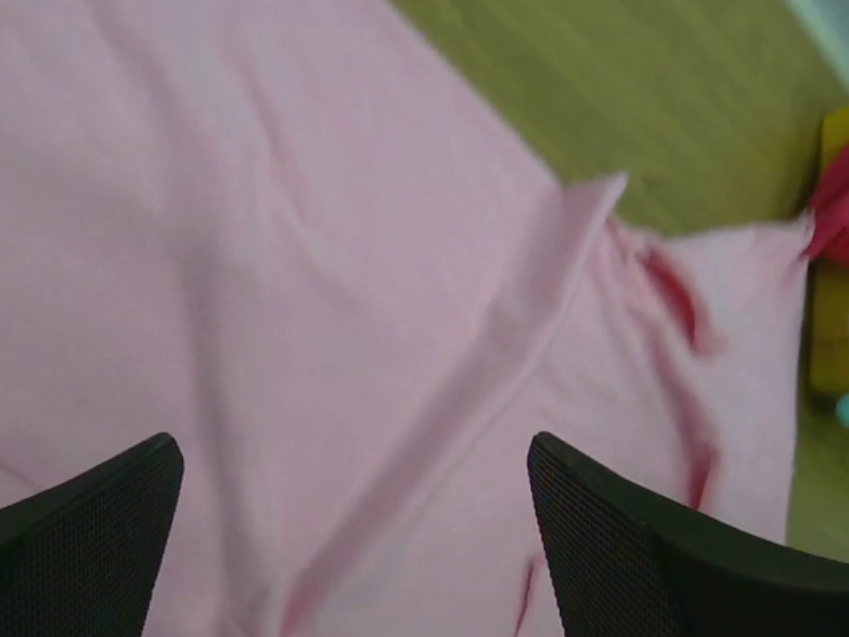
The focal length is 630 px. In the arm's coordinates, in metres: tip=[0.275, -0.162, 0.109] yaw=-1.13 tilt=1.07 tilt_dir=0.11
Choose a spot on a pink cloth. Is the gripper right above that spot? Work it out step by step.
Pink cloth: pixel (209, 211)
Going straight down, the gripper lands at: (227, 446)
Gap right in the image: about -0.009 m
Gap up in the image: about 0.087 m
Image right, in the arm's axes = (cos(yaw), sin(yaw)) = (cos(-1.13), sin(-1.13)) = (0.427, -0.904)
Image up, in the arm's axes = (-sin(yaw), cos(yaw)) = (0.904, 0.427)
Move = gap right * image right + gap up * image up = -0.009 * (0.427, -0.904) + 0.087 * (0.904, 0.427) = (0.075, 0.045) m
Goal = tip + move = (0.275, -0.162) + (0.075, 0.045) = (0.350, -0.117) m
Distance to move = sqrt(0.075^2 + 0.045^2) = 0.087 m
Lined up (within 0.02 m)? 0.087 >= 0.02, so no
